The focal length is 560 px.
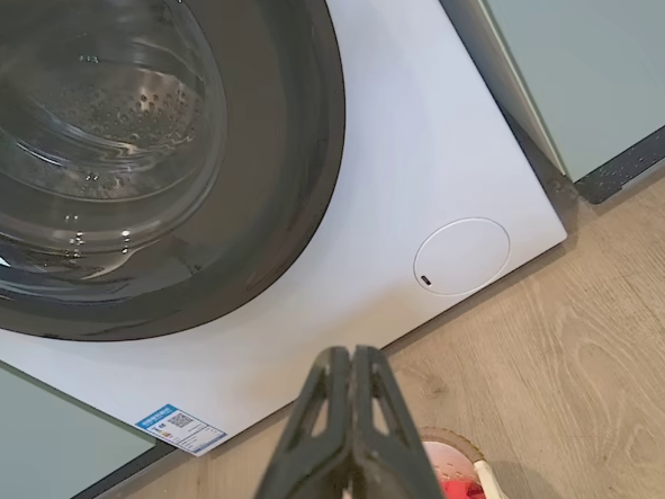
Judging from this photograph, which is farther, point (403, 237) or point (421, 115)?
point (403, 237)

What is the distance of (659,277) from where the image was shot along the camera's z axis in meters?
0.568

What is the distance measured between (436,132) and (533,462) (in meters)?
0.336

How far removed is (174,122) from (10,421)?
497mm

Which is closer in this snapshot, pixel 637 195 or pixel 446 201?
pixel 446 201

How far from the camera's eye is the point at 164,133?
1.702ft

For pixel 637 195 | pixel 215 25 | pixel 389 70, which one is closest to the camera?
pixel 215 25

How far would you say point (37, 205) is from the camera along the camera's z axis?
0.548 meters

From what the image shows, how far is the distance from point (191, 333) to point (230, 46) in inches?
13.38

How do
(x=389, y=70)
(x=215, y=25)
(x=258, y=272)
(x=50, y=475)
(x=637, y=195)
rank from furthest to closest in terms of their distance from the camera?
(x=50, y=475), (x=637, y=195), (x=258, y=272), (x=389, y=70), (x=215, y=25)

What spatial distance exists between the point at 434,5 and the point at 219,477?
0.682 metres

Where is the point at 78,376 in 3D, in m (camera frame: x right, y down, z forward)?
(-0.312, 0.156, 0.677)

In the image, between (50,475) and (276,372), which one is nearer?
(276,372)

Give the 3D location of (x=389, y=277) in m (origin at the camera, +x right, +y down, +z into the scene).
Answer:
(0.065, 0.033, 0.638)

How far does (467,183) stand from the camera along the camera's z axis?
0.573m

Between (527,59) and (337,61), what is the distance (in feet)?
0.639

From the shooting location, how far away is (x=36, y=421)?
0.737m

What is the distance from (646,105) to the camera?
22.19 inches

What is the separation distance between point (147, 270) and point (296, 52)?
0.274 m

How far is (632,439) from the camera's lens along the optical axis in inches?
19.23

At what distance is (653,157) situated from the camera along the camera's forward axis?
612 mm

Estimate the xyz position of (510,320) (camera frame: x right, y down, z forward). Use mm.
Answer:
(211, 85, 653)

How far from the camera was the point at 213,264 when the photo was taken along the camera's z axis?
1.846 ft
